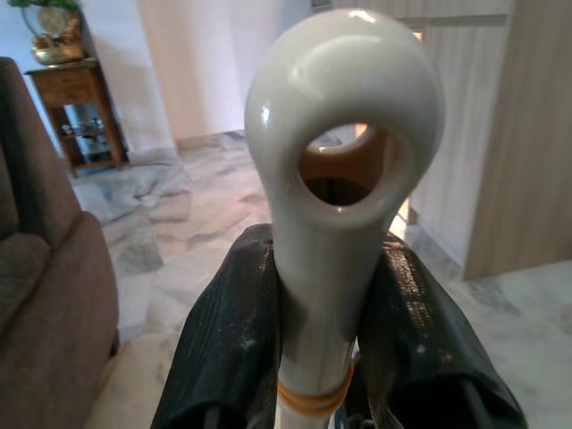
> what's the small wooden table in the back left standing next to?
It's standing next to a white wall.
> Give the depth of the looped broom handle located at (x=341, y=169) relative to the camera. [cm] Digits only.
6.6
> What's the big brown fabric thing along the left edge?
It looks like a sofa or armchair, only partly in view.
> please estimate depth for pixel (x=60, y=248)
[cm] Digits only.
80.9
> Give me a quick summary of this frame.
A dark gripper is holding a glossy off-white handle with a hole through its rounded top, in a room with a marble-look floor, a brown upholstered seat on the left and a small wooden table in the back.
